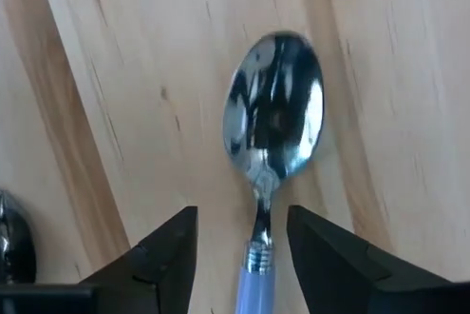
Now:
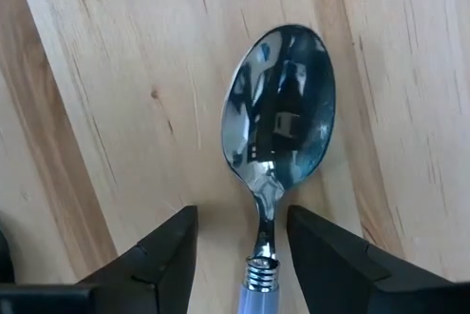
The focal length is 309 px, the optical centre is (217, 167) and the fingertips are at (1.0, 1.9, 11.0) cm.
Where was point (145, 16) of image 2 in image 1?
[156, 25]
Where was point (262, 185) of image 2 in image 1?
[259, 175]
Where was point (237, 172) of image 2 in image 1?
[237, 164]
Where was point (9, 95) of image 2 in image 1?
[33, 95]
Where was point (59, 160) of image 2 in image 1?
[76, 153]
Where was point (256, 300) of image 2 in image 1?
[254, 282]
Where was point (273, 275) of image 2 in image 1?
[270, 256]
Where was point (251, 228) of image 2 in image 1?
[249, 214]
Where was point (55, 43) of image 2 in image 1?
[75, 47]
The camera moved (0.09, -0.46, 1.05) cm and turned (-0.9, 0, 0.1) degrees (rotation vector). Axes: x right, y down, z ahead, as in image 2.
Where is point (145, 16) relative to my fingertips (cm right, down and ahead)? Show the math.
Same point in image 1: (156, 25)
Lens distortion: small
Without the rotation = (156, 25) rotated by (0.9, 0, -0.1) degrees = (155, 19)
Disparity in x = 155 - 145 = 10 px
Pixels from centre = 155 - 217 = -62 px
Depth = (focal length * move right - pixels from centre * move ahead) / disparity = (309 * 0.09 - (-62) * 1.05) / 10 = (27.81 - (-65.1)) / 10 = 92.91 / 10 = 9.3 cm
Right of the camera = (x - centre x) * depth / focal length = (145 - 217) * 9.3 / 309 = -2.2 cm
Down from the camera = (y - centre y) * depth / focal length = (16 - 167) * 9.3 / 309 = -4.5 cm
From the fingertips = (right, down, depth) - fingertips = (-2.2, -4.5, 9.3) - (1.0, 1.9, 11.0) = (-3.2, -6.4, -1.7) cm
Is that point where the fingertips would close? no
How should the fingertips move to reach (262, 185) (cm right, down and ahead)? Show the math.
Same point in image 1: (259, 175)
Lens distortion: small
Without the rotation = (259, 175) rotated by (0.9, 0, -0.1) degrees = (259, 170)
Disparity in y = 170 - 185 = -15 px
Pixels from centre = 170 - 167 = 3 px
Depth = (focal length * move down - pixels from centre * move ahead) / disparity = (309 * (-0.46) - 3 * 1.05) / (-15) = (-142.14 - 3.15) / (-15) = -145.29 / (-15) = 9.7 cm
Right of the camera = (x - centre x) * depth / focal length = (262 - 217) * 9.7 / 309 = 1.4 cm
Down from the camera = (y - centre y) * depth / focal length = (185 - 167) * 9.7 / 309 = 0.6 cm
From the fingertips = (right, down, depth) - fingertips = (1.4, 0.6, 9.7) - (1.0, 1.9, 11.0) = (0.4, -1.3, -1.3) cm
Is that point where the fingertips would close? maybe
